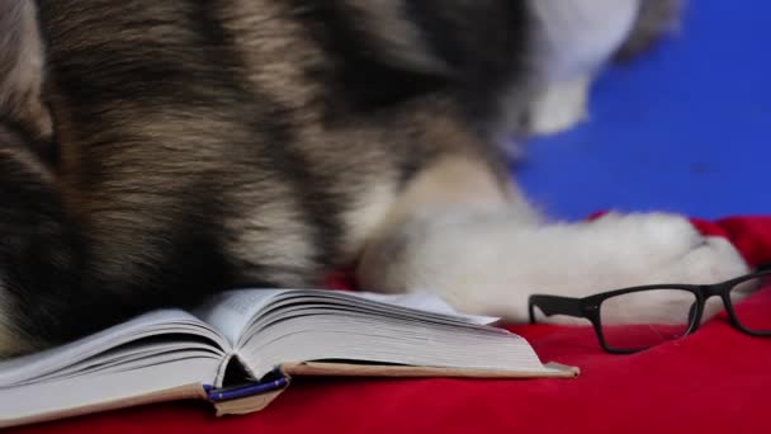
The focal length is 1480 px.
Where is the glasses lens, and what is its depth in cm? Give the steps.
Position in the image: (647, 317)
Edges: (602, 328), (696, 307)
Size in the image = sqrt((696 - 602)^2 + (328 - 307)^2) = 96 px
Physical size: about 4.9 cm
Depth = focal length * physical size / size in the image = 1480 * 4.9 / 96 = 75.5 cm
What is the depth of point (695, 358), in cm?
67.2
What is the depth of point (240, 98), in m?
0.782
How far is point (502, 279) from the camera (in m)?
0.776
